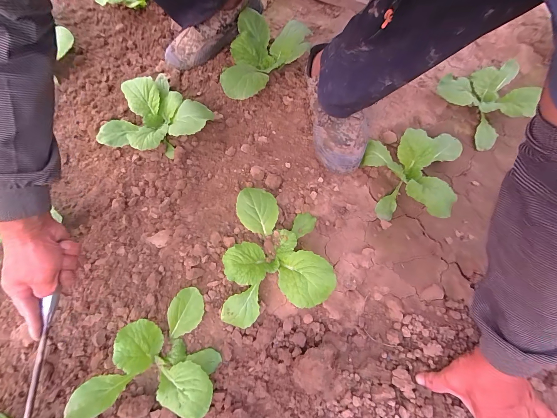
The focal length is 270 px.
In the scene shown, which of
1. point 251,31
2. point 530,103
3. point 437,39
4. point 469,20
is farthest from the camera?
point 251,31

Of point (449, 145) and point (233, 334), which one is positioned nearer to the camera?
point (233, 334)

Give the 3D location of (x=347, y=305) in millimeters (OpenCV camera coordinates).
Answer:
(119, 167, 460)

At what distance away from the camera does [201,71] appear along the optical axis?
2.012 feet

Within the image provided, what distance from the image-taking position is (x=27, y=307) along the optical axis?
0.355 m

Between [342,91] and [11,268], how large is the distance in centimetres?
51.4

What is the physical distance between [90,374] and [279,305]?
33.5cm

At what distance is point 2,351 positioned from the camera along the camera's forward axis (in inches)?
16.97

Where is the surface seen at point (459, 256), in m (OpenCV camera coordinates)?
(0.325, 0.085, 0.477)

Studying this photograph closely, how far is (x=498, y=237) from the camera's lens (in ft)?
0.920

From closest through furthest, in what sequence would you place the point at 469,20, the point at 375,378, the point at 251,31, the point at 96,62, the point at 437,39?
the point at 469,20, the point at 437,39, the point at 375,378, the point at 251,31, the point at 96,62

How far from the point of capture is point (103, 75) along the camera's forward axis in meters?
0.637

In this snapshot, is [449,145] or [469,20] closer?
[469,20]

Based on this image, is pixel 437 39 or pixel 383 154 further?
pixel 383 154

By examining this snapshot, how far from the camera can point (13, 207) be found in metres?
0.321

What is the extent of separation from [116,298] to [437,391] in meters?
0.532

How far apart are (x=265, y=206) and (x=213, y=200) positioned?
0.120 meters

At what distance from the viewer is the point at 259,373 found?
43.0 cm

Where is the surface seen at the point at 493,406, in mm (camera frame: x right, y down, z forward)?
(267, 245, 331)

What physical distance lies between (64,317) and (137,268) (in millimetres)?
133

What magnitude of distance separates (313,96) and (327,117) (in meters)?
0.052

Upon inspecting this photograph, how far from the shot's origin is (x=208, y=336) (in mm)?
451

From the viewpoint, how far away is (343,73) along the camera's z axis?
1.412ft
